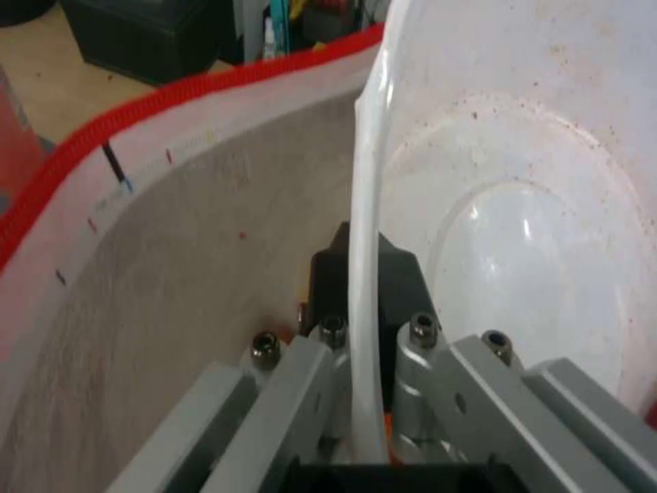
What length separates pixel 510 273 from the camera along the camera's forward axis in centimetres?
18.1

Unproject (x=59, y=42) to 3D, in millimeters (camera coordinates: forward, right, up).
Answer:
(605, -492, 276)

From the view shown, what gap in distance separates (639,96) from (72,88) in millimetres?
711

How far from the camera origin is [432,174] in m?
0.181

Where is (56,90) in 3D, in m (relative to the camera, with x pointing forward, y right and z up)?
(0.544, -0.448, 0.189)

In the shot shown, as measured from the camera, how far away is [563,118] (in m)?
0.179

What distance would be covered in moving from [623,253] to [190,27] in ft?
1.905

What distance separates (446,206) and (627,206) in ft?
0.306

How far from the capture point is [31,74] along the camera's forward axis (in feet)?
1.820

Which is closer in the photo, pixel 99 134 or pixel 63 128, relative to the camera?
pixel 99 134

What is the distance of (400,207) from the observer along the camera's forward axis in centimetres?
18.0

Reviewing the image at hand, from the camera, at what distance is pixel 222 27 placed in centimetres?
62.1

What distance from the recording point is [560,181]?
18.1cm

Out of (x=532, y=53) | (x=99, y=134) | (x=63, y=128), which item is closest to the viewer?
(x=99, y=134)

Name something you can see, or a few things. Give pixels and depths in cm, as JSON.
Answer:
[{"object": "bowl", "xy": [534, 206], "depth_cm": 18.2}]

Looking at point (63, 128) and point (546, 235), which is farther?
point (63, 128)

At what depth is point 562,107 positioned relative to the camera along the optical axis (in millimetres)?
178

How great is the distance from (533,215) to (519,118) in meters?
0.040
